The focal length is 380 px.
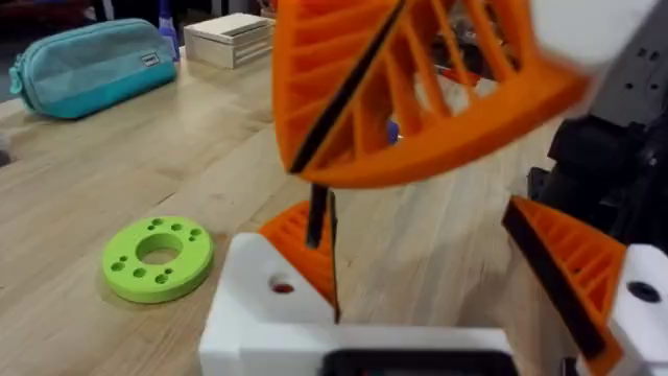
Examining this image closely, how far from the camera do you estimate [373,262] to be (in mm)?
387

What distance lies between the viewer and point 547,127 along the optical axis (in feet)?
2.364

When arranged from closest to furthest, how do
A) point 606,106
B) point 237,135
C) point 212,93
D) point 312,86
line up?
1. point 312,86
2. point 606,106
3. point 237,135
4. point 212,93

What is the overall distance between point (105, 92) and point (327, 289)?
1.771ft

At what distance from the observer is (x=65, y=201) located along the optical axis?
0.394 meters

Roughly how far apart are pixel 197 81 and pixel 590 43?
68.2cm

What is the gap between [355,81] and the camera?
111 mm

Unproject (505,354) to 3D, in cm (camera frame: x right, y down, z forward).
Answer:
(4.0, 3.7, 8.6)

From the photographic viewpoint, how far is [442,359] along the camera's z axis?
84 mm

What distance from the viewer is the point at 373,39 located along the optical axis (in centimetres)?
10.7

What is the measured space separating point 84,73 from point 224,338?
553 millimetres

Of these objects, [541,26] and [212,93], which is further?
[212,93]

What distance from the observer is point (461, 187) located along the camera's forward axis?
51.9cm

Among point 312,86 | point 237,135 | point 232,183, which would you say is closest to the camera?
point 312,86

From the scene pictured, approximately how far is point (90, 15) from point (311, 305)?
3495 millimetres

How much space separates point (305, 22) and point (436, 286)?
0.313 m

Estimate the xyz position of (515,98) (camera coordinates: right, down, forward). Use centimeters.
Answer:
(4.0, -2.0, 8.2)

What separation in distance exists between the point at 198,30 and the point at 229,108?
21.8 centimetres

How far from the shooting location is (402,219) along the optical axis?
0.447 meters

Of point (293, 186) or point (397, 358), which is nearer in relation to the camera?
point (397, 358)

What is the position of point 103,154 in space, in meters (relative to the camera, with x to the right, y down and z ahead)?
(-0.279, -0.046, 0.467)

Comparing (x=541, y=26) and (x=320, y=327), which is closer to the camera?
(x=541, y=26)

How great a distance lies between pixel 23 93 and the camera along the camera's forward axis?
47.1 centimetres
